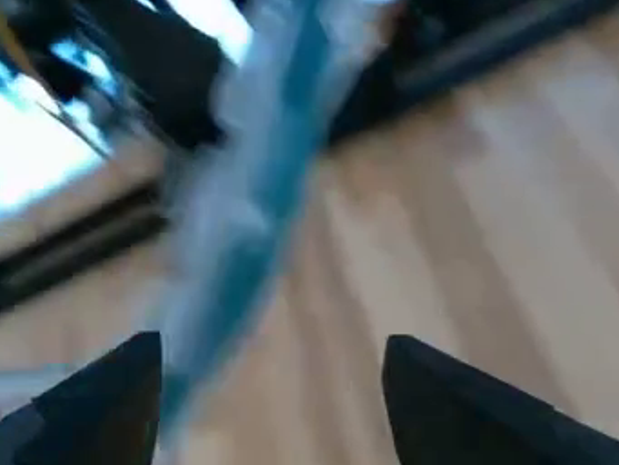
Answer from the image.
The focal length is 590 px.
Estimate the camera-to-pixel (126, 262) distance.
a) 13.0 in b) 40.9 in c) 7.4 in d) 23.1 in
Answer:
d)
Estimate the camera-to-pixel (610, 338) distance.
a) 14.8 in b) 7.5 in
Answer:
a)
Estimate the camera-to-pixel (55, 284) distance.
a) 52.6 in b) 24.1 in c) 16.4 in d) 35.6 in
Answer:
b)
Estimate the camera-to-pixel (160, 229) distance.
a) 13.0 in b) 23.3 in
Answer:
b)
